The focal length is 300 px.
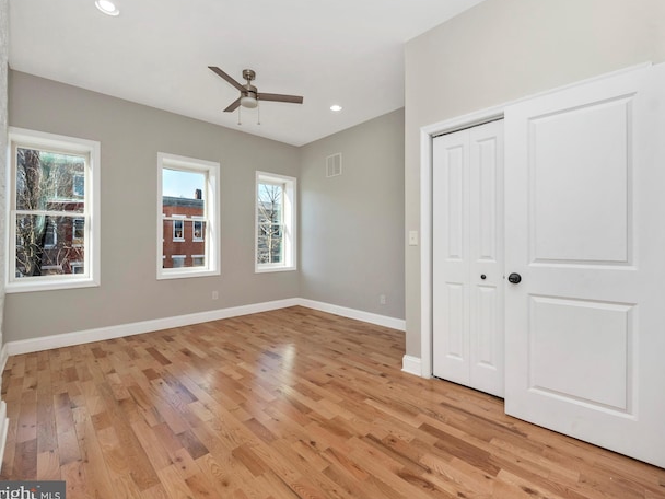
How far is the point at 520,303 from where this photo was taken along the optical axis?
84.0 inches

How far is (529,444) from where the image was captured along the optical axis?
1867 mm

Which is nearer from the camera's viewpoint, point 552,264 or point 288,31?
point 552,264

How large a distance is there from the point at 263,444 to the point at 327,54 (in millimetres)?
3406

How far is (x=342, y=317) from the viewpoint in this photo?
494cm

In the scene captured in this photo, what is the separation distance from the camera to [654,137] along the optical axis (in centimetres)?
166

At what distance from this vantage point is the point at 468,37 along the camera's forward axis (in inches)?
96.1

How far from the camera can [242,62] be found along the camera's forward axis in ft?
10.4

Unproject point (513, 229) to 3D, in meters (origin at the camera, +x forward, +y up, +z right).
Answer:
(2.16, 0.15, 1.29)

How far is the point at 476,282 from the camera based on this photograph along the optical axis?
8.20 ft

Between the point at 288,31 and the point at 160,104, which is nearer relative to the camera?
the point at 288,31

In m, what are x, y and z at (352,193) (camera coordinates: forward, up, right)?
(4.93, 0.92, 0.33)

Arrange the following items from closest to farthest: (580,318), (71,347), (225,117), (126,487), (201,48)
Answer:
(126,487) → (580,318) → (201,48) → (71,347) → (225,117)

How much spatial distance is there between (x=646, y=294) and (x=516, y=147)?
1154 mm

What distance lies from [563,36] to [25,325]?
5.55 m

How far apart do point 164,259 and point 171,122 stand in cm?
200

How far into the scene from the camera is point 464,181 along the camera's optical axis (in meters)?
2.55

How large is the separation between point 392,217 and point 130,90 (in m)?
3.75

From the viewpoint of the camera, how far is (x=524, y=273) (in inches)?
83.2

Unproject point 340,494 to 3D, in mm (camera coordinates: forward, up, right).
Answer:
(1487, -1187, 40)

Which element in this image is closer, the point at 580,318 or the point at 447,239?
the point at 580,318

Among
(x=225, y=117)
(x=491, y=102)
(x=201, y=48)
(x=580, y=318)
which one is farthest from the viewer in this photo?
(x=225, y=117)

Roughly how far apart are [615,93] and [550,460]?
2143mm
